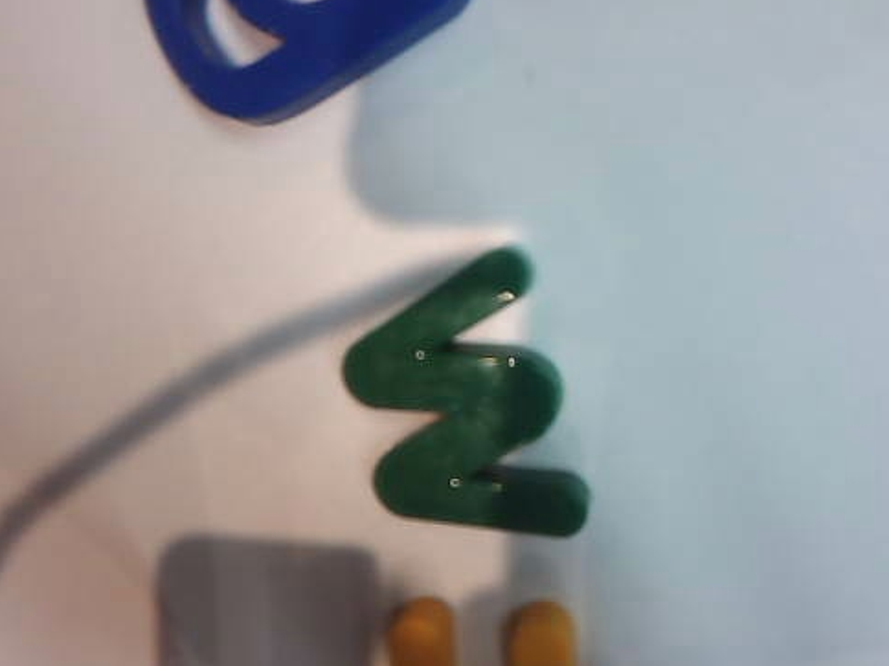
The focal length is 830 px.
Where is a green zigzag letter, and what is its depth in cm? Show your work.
Position in the image: (493, 395)
Edge pixels: (429, 294), (491, 524)
Span in the image = √((491 - 429)² + (524 - 294)²) = 238 px
Physical span ≈ 2.7 cm
Distance from the camera = focal length · physical span / span in the image = 830 · 2.7 / 238 = 9.4 cm
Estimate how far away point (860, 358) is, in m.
0.09
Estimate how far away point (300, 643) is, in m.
0.11
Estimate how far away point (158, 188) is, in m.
0.10
